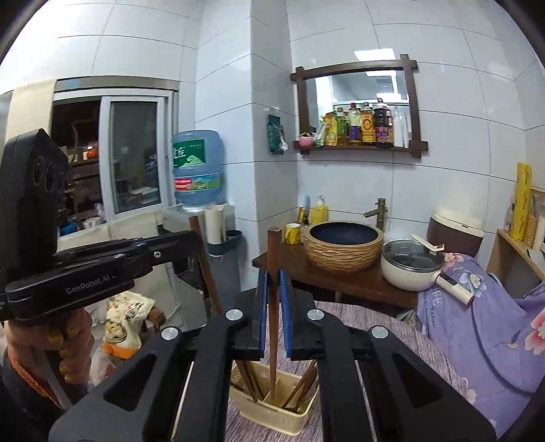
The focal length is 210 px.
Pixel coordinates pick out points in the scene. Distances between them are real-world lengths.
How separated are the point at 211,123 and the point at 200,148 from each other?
279 millimetres

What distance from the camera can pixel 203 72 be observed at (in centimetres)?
104.3

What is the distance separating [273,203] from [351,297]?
0.623 m

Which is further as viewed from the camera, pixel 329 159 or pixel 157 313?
pixel 329 159

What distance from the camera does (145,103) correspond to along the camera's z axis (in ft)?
3.026

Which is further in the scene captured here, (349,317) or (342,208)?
(342,208)

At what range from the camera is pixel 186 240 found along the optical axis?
5.57 inches

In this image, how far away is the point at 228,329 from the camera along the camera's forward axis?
0.224 feet

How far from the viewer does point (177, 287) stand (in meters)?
1.176

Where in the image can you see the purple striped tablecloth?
[406,341]

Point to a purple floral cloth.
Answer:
(490, 306)

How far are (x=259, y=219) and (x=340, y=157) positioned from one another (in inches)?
22.40

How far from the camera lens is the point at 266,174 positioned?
1.057 m

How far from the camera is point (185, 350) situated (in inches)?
2.37

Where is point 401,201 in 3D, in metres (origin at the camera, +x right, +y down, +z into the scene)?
(0.680, -0.093, 0.957)

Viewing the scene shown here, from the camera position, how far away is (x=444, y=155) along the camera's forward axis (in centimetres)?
75.1

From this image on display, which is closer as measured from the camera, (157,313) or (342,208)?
(157,313)

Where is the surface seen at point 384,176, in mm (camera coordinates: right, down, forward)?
(591, -229, 983)

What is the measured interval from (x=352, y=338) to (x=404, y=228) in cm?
113.3
